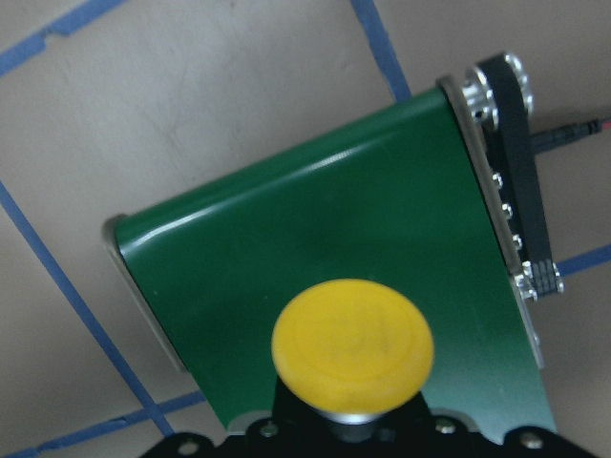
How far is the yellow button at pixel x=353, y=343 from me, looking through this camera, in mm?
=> Approximately 127 mm.
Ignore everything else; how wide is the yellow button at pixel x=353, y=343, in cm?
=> roughly 4.7 cm
